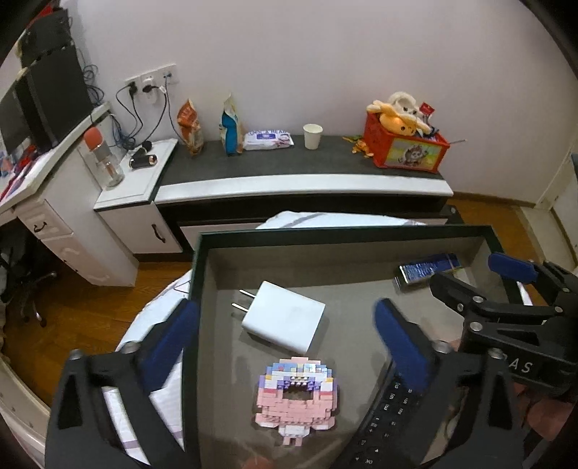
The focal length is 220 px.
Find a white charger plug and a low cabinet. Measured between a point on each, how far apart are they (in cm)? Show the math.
White charger plug: pixel (285, 320), depth ≈ 14.6 cm
Low cabinet: pixel (303, 180), depth ≈ 73.0 cm
Offset in the image plane ≈ 25.8 cm
Depth offset = 73.0 - 14.6 = 58.4 cm
Distance = √(offset in the image plane² + depth offset²) = √(25.8² + 58.4²) = 63.8 cm
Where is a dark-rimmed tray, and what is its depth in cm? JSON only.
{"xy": [343, 231], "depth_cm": 15.6}
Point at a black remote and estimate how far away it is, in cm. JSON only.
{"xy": [387, 415], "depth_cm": 10.7}
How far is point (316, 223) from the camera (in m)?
0.233
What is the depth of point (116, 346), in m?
0.742
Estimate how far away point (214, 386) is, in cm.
13.4
